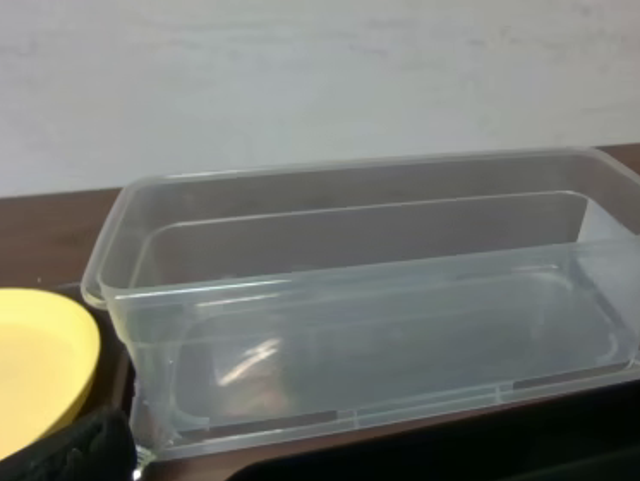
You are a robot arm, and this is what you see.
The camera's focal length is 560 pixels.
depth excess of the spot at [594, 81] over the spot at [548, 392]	12.0in
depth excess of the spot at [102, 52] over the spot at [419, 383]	9.1in
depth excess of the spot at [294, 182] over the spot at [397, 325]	2.9in
